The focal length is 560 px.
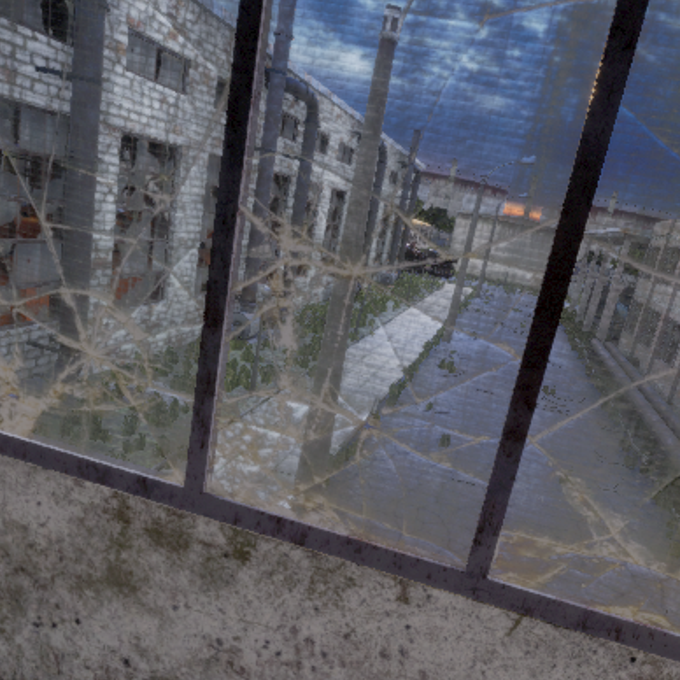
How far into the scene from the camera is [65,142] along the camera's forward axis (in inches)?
586

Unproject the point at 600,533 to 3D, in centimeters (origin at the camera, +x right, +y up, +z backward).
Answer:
(625, -464, -1258)

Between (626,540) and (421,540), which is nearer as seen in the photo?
(421,540)

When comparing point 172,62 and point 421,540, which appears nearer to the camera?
point 421,540

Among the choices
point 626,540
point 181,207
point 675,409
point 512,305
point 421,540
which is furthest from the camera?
point 512,305

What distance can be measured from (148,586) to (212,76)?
20736mm

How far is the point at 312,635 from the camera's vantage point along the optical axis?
139 cm

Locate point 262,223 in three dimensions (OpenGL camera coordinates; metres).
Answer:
(-2.92, 4.54, -22.84)

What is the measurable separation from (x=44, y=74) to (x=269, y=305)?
1572 centimetres

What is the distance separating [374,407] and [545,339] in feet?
56.7

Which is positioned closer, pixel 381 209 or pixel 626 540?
pixel 626 540

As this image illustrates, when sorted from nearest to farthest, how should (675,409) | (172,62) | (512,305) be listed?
1. (675,409)
2. (172,62)
3. (512,305)

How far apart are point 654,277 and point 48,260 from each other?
96.2 feet

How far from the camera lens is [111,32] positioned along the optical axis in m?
15.2

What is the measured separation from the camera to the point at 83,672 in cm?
164

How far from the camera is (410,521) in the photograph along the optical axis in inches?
470

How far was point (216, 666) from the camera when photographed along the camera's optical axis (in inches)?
58.9

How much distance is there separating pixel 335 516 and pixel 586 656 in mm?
10987

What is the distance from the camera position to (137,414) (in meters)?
15.2

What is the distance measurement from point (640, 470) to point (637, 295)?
69.1ft

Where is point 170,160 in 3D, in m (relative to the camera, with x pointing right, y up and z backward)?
(-5.51, 5.96, -19.86)

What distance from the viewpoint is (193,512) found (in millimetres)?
1433

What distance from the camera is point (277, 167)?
25820 mm
